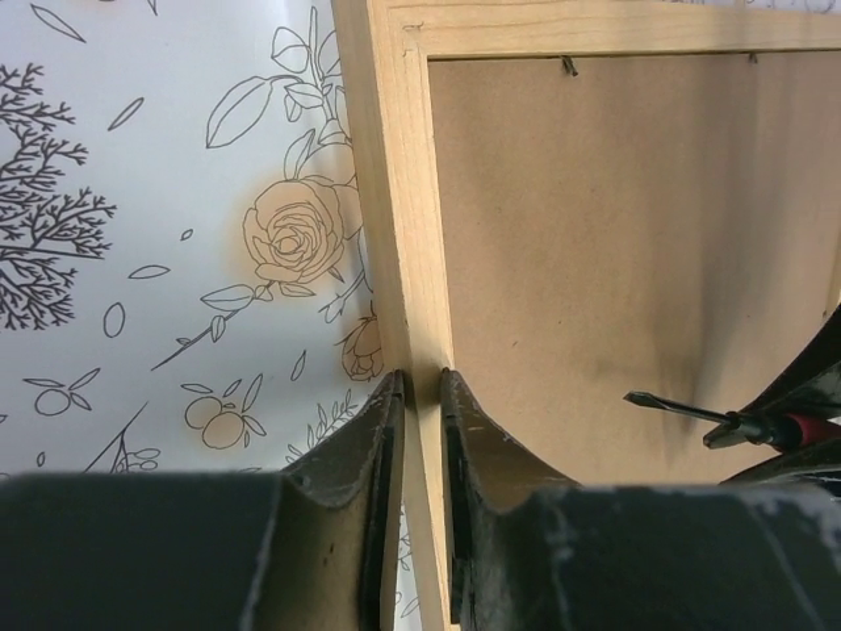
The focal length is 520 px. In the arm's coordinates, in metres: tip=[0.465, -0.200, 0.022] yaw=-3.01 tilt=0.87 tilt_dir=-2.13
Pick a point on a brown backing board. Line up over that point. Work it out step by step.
Brown backing board: pixel (640, 213)
Spot straight below the gripper: (421, 385)
Offset right in the picture ≈ 0.116 m
Offset up in the picture ≈ 0.046 m
Picture right, in the arm's axes = (cos(yaw), sin(yaw)) = (cos(-3.01), sin(-3.01)) = (-0.991, -0.131)
Picture up, in the arm's axes = (-sin(yaw), cos(yaw)) = (0.131, -0.991)
Move = offset right · picture right + offset up · picture up = 0.116 · (-0.991, -0.131) + 0.046 · (0.131, -0.991) = (-0.109, -0.061) m
Goal = tip + move = (0.465, -0.200) + (-0.109, -0.061) = (0.356, -0.261) m
Distance to move = √((-0.109)² + (-0.061)²) = 0.125 m
Lined up before the move (within 0.02 m)? 0.125 ≥ 0.02, so no
